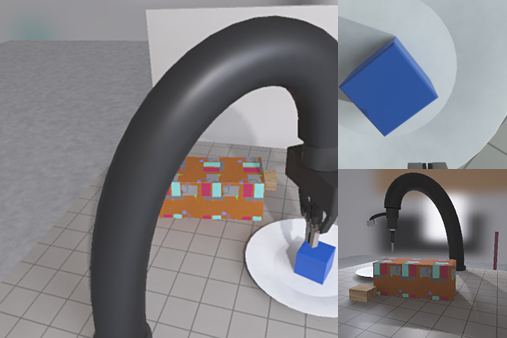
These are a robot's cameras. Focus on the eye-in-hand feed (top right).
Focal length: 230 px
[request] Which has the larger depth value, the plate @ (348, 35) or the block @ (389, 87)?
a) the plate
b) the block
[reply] a
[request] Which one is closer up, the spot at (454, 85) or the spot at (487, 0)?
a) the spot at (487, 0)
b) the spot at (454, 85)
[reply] a
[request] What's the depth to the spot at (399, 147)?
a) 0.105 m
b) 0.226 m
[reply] b
